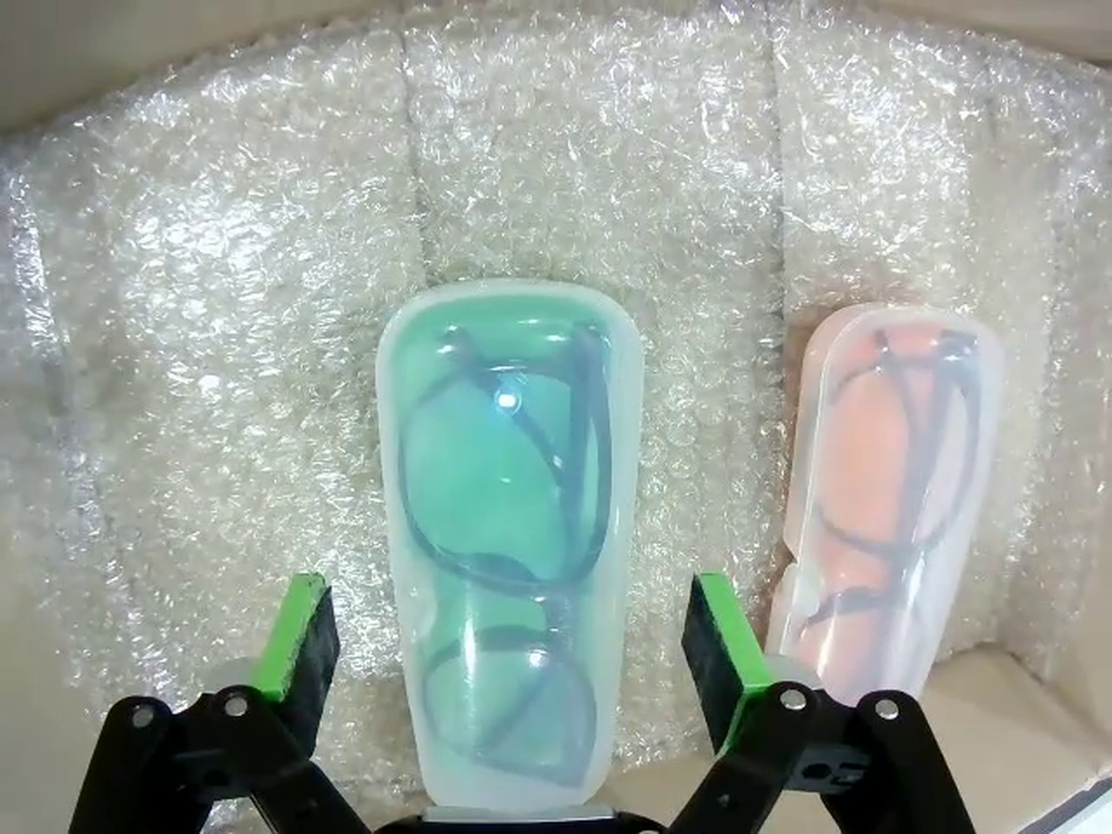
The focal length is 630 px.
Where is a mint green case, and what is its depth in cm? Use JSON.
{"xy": [506, 523], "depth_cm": 14.5}
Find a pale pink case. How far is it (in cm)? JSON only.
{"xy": [886, 471], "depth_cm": 15.3}
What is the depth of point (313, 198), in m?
0.139
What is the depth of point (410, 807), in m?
0.193
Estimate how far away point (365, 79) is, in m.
0.127
